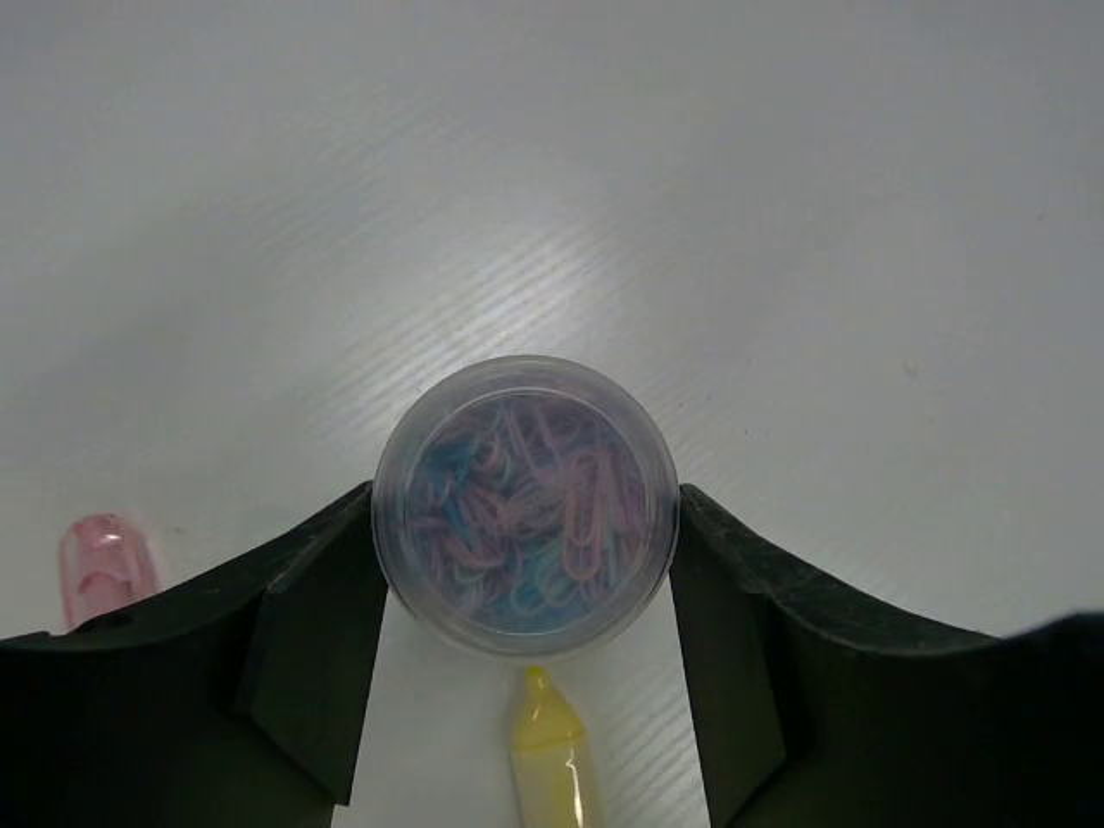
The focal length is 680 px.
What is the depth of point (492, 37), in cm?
24.4
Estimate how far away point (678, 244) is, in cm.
23.8
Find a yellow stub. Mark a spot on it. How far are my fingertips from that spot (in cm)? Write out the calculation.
Where the fingertips would meet: at (530, 497), depth ≈ 14.9 cm
Yellow stub: at (554, 771), depth ≈ 19.6 cm
Forward = object depth - fingertip depth = 19.6 - 14.9 = 4.7 cm
Right of the fingertips ≈ 0.5 cm
Down from the fingertips ≈ 8.5 cm
Distance = sqrt(forward^2 + right^2 + down^2) = sqrt(4.7^2 + 0.5^2 + 8.5^2) = 9.7 cm
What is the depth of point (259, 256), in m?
0.222
